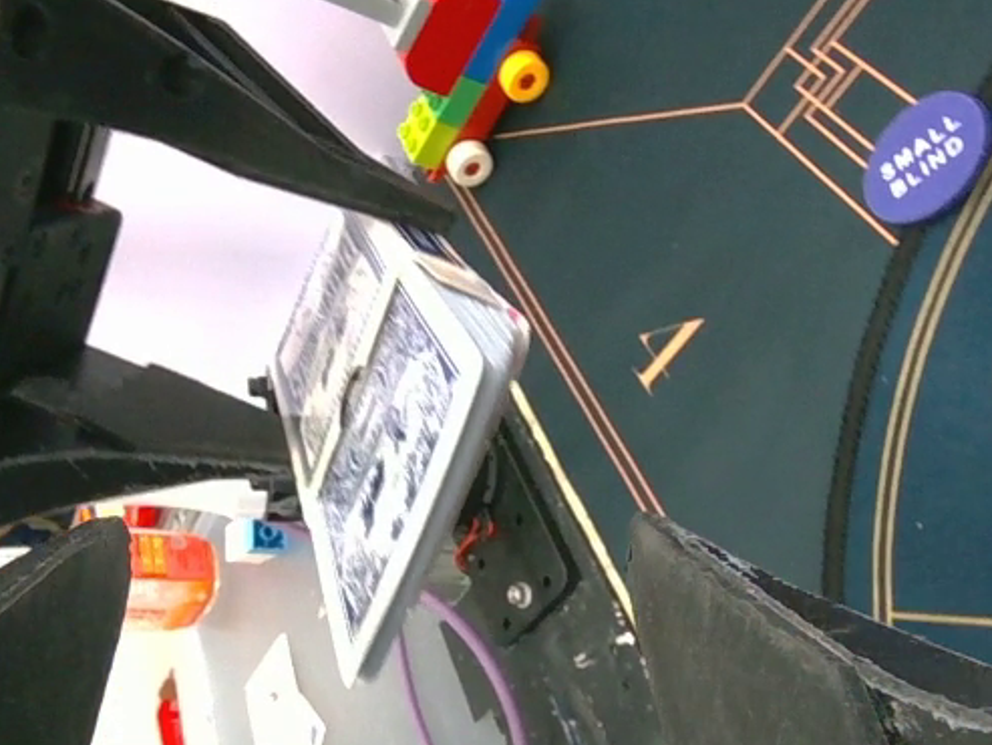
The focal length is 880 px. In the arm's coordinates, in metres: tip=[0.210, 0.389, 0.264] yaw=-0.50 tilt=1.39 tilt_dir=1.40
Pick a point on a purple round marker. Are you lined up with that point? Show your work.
Purple round marker: pixel (936, 139)
Going straight down, the gripper lands at: (375, 579)
Gap right in the image ≈ 0.014 m
Gap up in the image ≈ 0.177 m
Image right, in the arm's axes = (cos(yaw), sin(yaw)) = (cos(-0.50), sin(-0.50)) = (0.878, -0.479)
Image up, in the arm's axes = (-sin(yaw), cos(yaw)) = (0.479, 0.878)
Move = gap right · image right + gap up · image up = 0.014 · (0.878, -0.479) + 0.177 · (0.479, 0.878) = (0.097, 0.149) m
New position = tip + move = (0.210, 0.389) + (0.097, 0.149) = (0.307, 0.538) m
Distance to move = √(0.097² + 0.149²) = 0.178 m
Lined up (within 0.02 m)? 0.178 ≥ 0.02, so no
